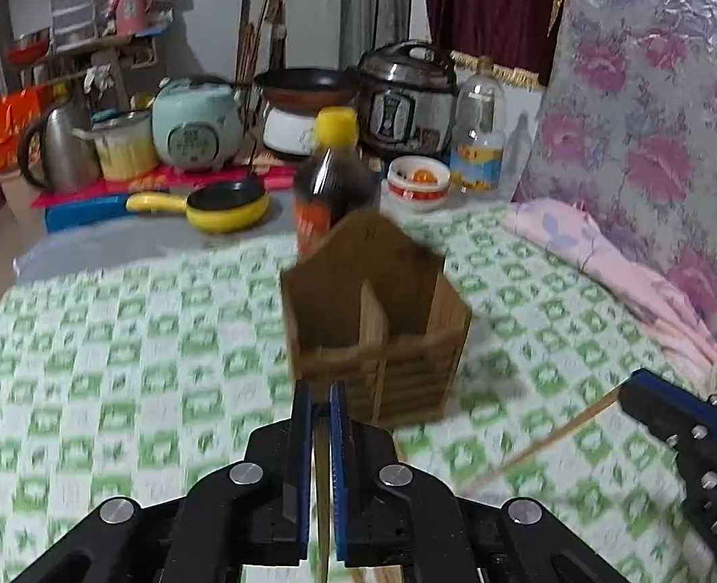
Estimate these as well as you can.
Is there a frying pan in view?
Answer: Yes, there is.
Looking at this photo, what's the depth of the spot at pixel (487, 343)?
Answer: Looking through the camera, the spot at pixel (487, 343) is about 483 millimetres away.
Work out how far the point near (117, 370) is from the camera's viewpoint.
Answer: From the lens, the point near (117, 370) is about 414 millimetres away.
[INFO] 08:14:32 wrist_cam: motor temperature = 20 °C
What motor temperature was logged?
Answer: The logged motor temperature was 20 °C.
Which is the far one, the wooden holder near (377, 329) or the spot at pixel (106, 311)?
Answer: Comparing how far the wooden holder near (377, 329) and the spot at pixel (106, 311) are from the camera, the farther is the spot at pixel (106, 311).
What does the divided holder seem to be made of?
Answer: It seems to be made of wood.
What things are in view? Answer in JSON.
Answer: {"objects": ["wooden holder", "green and white checked tablecloth", "dark bottle with yellow cap", "clear bottle", "small yellow frying pan", "light green cooker", "metal kettle", "pot", "electric pressure cooker", "bowl", "pink cloth", "floral curtain", "thin wooden sticks", "black gripper"]}
